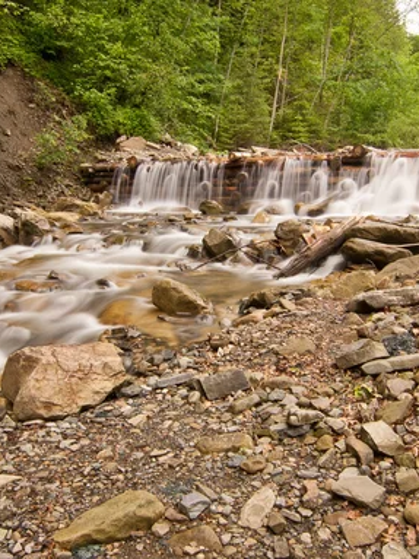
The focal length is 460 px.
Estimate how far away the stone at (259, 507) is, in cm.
204.3
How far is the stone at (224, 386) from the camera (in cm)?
316.4
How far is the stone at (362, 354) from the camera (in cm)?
309.2
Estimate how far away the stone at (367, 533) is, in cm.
187.2
